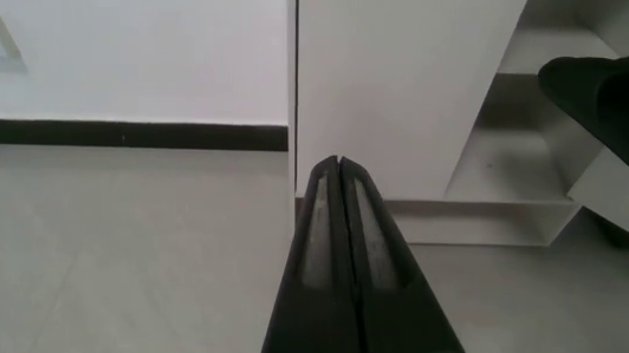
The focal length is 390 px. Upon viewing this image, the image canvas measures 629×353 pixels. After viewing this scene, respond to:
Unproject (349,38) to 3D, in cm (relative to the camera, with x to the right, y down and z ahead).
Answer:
(3.2, -13.2, 37.3)

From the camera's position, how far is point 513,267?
63.0 cm

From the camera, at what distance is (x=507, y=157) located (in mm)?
610

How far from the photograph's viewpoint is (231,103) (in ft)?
2.23

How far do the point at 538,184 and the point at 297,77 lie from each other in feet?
1.35

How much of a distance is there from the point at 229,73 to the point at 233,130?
11.1cm

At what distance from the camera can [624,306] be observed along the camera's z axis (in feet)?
1.97

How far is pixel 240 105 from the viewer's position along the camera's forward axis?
683mm

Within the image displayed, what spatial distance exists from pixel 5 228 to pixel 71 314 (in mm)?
211

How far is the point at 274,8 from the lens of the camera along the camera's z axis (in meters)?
0.57

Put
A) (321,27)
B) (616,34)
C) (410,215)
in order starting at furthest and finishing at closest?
(410,215) > (616,34) > (321,27)

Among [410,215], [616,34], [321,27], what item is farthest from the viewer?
[410,215]

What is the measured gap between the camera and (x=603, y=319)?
0.58 meters

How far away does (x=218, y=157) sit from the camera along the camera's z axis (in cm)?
72.4

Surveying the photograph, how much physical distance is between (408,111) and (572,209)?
0.35 metres

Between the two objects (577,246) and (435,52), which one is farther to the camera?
(577,246)

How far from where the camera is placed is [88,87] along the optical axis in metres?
0.65

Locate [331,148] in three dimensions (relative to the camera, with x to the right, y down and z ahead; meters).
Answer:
(0.019, -0.034, 0.471)

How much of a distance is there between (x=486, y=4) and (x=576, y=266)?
505 millimetres

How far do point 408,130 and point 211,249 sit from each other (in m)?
0.36

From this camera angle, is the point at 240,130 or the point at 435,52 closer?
the point at 435,52

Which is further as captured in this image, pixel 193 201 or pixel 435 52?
pixel 193 201

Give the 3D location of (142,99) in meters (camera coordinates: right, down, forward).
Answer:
(-0.303, -0.134, 0.669)
